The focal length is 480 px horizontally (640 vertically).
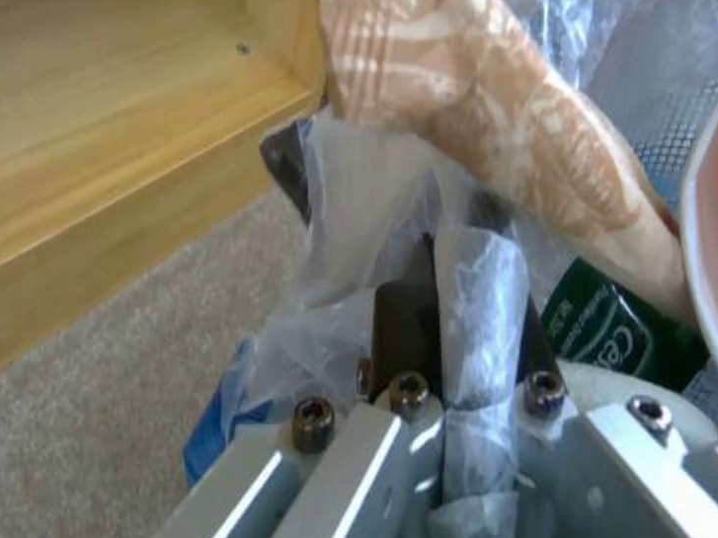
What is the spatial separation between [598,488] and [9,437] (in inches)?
16.31

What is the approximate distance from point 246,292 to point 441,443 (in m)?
0.40

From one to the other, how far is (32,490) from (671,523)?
0.41 meters

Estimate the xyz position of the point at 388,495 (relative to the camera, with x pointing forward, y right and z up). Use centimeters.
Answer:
(8.4, 0.5, -3.0)

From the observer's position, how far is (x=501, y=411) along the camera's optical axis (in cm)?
9.4

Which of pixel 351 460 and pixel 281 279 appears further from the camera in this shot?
pixel 281 279

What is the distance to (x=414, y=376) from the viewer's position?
101 millimetres

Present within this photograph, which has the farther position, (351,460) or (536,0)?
(536,0)

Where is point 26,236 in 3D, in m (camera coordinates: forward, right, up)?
(0.339, -0.222, 0.016)

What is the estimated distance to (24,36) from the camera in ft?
1.36

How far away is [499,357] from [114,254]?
382mm

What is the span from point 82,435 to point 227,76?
263 mm

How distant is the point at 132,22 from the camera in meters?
0.46

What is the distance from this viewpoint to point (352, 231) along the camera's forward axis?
0.531 ft

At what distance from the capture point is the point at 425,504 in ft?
0.31

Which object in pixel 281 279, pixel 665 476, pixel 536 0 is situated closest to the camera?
pixel 665 476

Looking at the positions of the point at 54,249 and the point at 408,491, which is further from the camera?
the point at 54,249

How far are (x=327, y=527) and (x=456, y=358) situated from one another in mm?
39

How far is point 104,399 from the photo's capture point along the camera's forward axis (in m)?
0.40

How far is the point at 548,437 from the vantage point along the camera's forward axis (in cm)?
9.0

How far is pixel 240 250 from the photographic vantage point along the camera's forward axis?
494mm

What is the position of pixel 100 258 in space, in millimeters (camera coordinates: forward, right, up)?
(395, -202, 6)

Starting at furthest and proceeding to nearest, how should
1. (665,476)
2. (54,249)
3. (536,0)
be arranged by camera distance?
1. (54,249)
2. (536,0)
3. (665,476)
